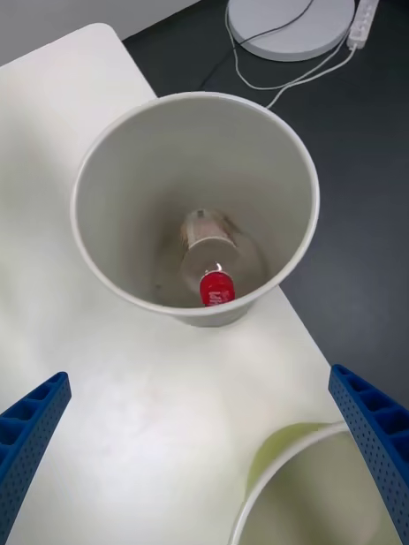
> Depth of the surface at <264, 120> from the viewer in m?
about 0.32 metres
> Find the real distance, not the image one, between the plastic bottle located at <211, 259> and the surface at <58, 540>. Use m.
about 0.40 metres
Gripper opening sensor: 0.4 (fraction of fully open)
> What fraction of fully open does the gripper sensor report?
0.4 of fully open
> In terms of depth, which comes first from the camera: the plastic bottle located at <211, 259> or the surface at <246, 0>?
the plastic bottle located at <211, 259>
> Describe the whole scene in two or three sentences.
A light grey round bin stands on a white tabletop, with a clear bottle with a red cap lying inside it. Part of a second, greenish round container is visible at the lower right, and blue gripper fingers show at both sides. Beyond the table edge there is a dark floor with a white round base, cables and part of a power strip.
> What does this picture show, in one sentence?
It shows a robot gripper's view down into an open bin on a white table, with a red-capped bottle at the bottom of the bin.
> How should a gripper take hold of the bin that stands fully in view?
Pinch its rim gently and keep it upright.
